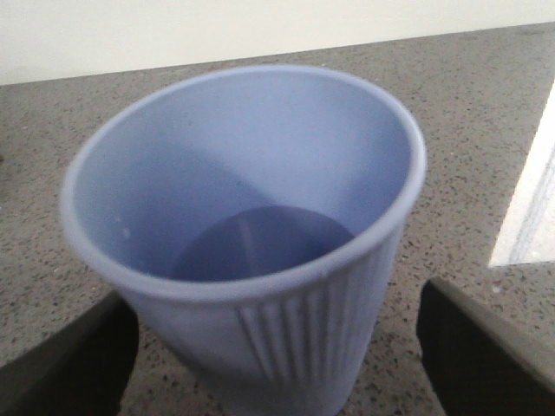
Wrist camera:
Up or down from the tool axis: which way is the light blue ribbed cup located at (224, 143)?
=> Up.
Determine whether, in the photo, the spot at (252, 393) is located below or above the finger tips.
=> Below.
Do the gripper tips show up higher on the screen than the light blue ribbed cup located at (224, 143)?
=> No.
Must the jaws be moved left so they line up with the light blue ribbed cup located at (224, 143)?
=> Yes.
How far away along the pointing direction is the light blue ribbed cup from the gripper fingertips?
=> 0.036 m.
